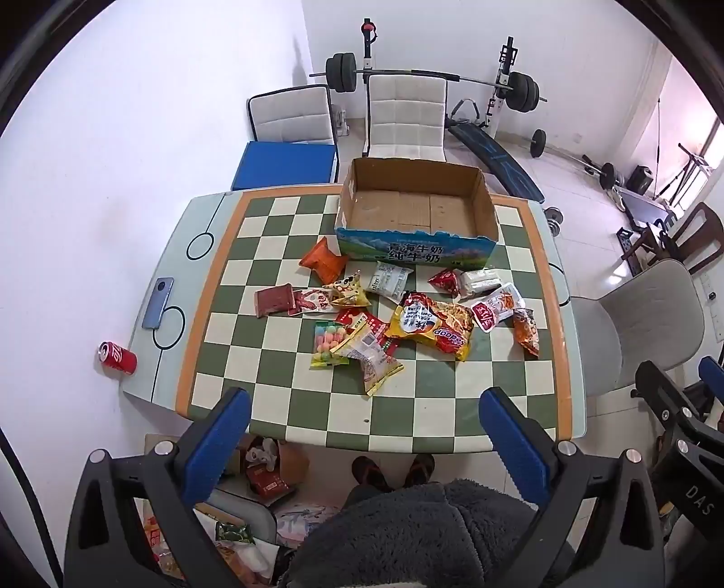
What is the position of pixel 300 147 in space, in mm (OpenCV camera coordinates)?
(-289, -760, 1115)

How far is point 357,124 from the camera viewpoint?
219.0cm

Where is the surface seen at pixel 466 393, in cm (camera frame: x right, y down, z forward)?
(21.1, 17.0, 51.8)

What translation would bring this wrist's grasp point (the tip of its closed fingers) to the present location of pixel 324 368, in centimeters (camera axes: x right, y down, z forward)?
(-7.7, 8.6, 42.7)

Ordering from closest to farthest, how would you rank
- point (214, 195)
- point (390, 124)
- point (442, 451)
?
point (442, 451), point (214, 195), point (390, 124)

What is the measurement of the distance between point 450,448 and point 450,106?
8.418ft

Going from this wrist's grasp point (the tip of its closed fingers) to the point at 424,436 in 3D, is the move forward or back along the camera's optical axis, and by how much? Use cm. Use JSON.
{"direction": "forward", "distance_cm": 35.8}

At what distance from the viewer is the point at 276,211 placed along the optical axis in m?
0.763

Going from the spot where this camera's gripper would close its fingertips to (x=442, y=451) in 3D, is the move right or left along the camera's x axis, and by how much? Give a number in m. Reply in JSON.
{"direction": "right", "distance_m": 0.156}

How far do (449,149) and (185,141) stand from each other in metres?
2.094

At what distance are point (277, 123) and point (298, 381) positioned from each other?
123.4cm

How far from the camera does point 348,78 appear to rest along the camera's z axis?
4.661 ft

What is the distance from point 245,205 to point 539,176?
2460 millimetres

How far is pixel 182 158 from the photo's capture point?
70.4 cm

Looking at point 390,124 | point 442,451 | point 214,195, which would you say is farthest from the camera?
point 390,124

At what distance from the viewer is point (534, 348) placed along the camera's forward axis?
52.3cm

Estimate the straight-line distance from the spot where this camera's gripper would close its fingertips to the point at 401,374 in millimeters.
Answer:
431

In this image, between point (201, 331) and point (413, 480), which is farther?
point (413, 480)

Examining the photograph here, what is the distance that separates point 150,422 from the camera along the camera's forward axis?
2.082 feet

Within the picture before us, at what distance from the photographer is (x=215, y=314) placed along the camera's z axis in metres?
0.624

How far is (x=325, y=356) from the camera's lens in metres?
0.543

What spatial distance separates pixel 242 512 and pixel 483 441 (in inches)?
28.39

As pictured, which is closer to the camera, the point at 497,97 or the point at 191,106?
the point at 191,106

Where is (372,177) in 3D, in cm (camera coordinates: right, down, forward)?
(2.8, -36.2, 70.1)

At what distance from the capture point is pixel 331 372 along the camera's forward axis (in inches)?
21.77

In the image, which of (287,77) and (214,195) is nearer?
(214,195)

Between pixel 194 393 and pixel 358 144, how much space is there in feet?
7.370
